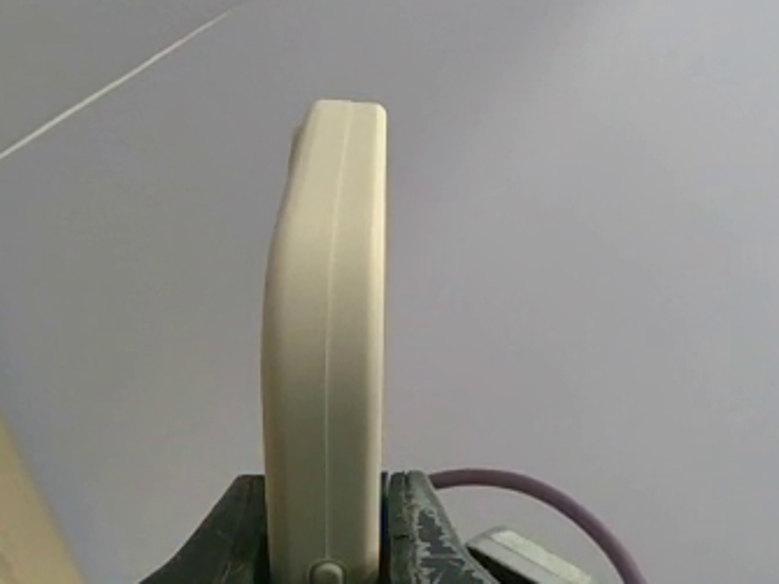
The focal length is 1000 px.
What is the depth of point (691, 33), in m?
0.88
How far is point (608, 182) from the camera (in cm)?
85.5
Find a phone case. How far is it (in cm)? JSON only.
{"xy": [324, 340], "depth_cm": 9.8}
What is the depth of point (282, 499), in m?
0.10
